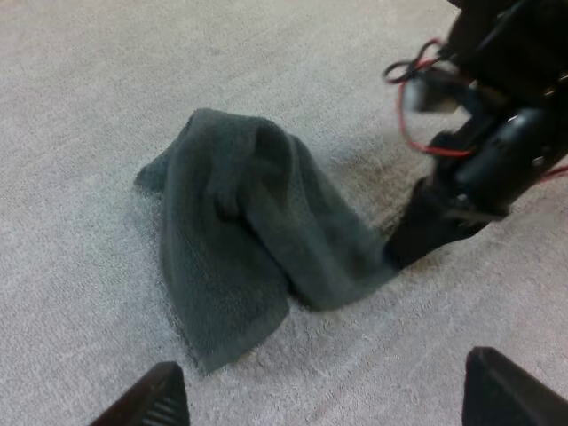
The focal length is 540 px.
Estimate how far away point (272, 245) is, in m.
0.408
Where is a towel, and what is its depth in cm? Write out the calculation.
Location: (259, 230)
Endpoints: (160, 262), (327, 180)
Size in the image = sqrt((327 - 160)^2 + (262 - 180)^2) = 186 px
Real size ≈ 15.3 cm
Distance from the camera = focal length * real size / size in the image = 540 * 15.3 / 186 = 44.4 cm
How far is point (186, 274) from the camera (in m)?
0.384
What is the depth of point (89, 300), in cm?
38.9
